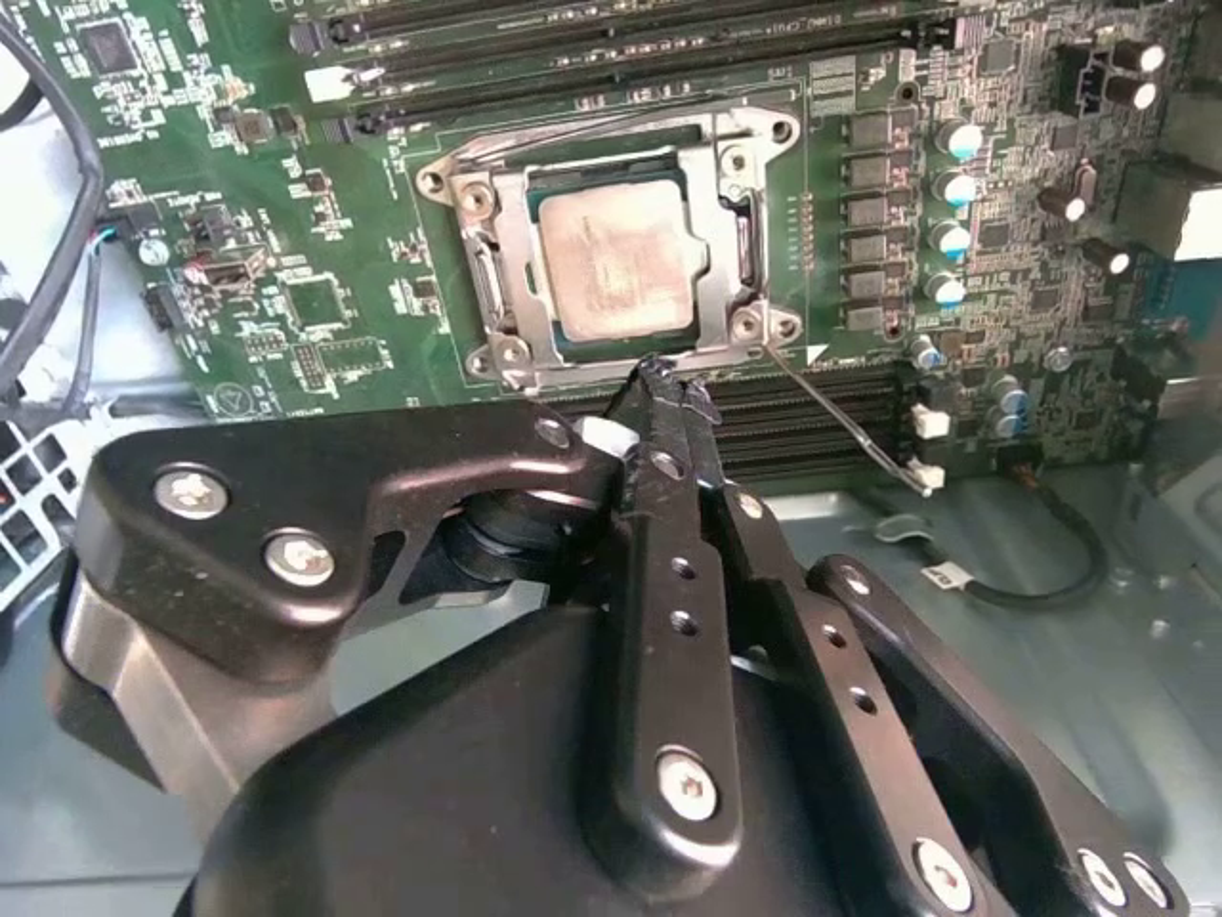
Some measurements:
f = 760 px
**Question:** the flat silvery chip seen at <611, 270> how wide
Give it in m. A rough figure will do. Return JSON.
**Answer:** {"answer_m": 0.04}

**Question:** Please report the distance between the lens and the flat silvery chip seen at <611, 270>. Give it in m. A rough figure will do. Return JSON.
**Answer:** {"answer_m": 0.21}

